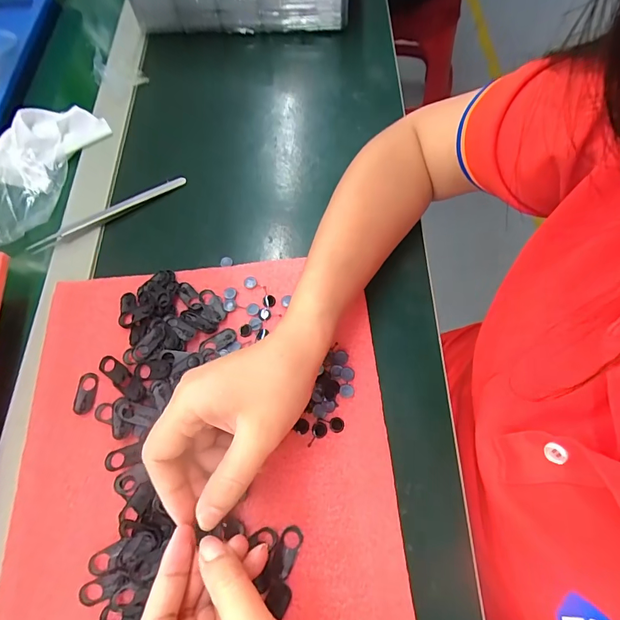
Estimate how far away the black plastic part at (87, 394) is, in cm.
31.3
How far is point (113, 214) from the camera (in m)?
0.390
